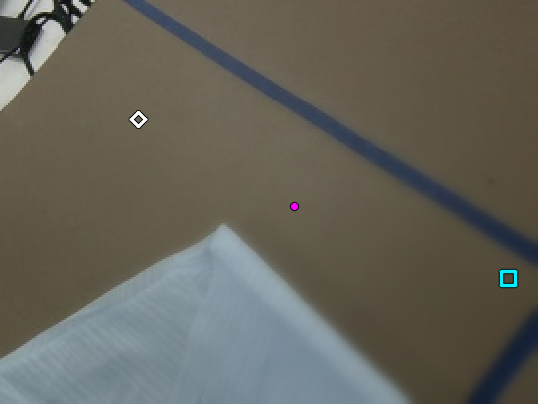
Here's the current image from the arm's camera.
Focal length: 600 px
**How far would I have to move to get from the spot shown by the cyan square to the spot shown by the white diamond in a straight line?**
0.262 m

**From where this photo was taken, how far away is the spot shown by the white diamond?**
0.430 m

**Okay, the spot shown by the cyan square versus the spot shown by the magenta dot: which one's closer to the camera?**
the spot shown by the cyan square

